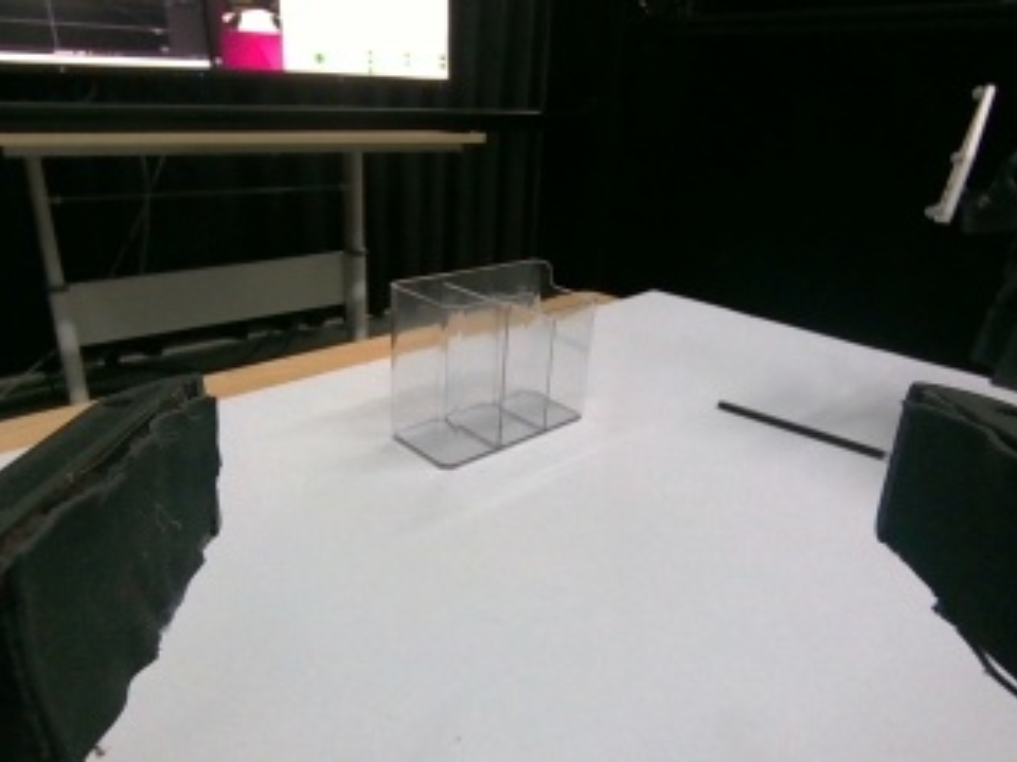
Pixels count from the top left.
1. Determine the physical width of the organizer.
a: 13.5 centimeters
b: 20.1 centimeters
a
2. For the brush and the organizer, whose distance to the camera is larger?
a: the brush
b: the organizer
a
